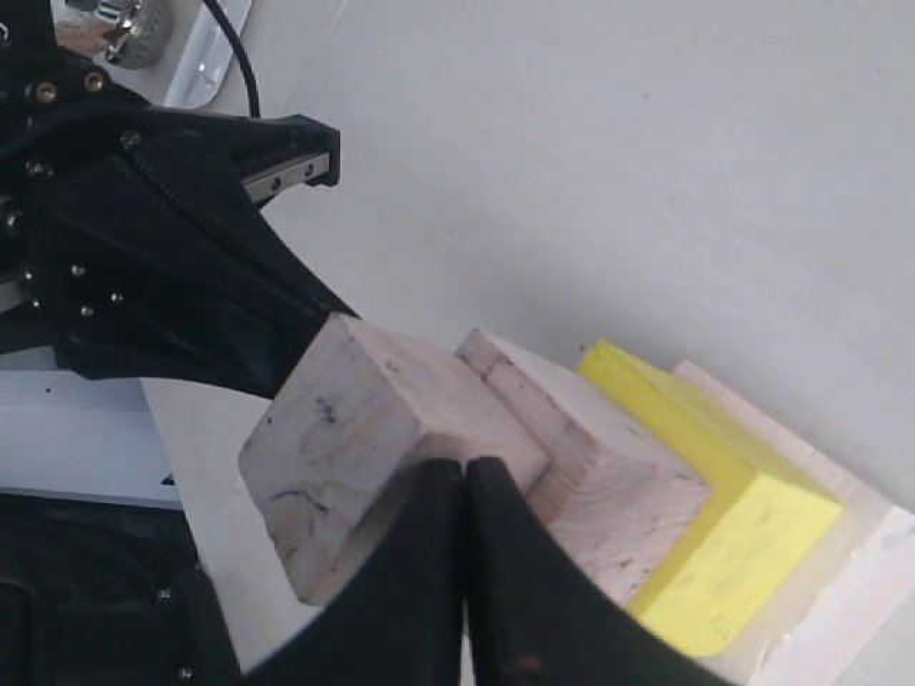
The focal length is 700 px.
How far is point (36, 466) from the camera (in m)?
1.206
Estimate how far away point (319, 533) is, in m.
0.122
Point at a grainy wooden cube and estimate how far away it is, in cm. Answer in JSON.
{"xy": [376, 400], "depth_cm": 12.2}
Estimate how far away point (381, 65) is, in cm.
63.3
